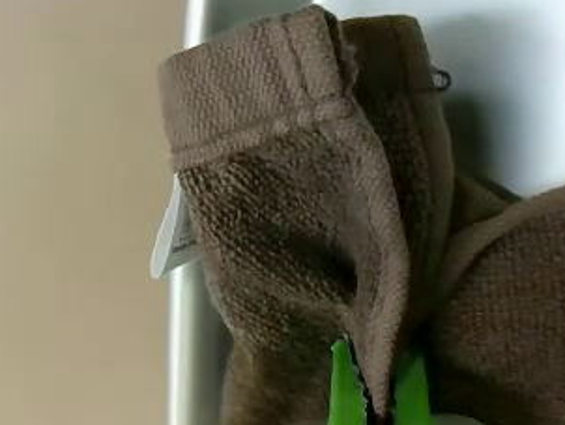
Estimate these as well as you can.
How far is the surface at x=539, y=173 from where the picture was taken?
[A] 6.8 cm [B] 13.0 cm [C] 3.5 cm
B
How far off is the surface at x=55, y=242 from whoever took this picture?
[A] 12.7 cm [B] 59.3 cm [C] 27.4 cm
C
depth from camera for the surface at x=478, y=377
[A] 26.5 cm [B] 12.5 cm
B
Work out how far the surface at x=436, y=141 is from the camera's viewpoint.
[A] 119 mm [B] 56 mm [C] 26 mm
A
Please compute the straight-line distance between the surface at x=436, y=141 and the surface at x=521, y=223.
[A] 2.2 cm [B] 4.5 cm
A
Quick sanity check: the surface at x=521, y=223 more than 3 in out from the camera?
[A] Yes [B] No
A
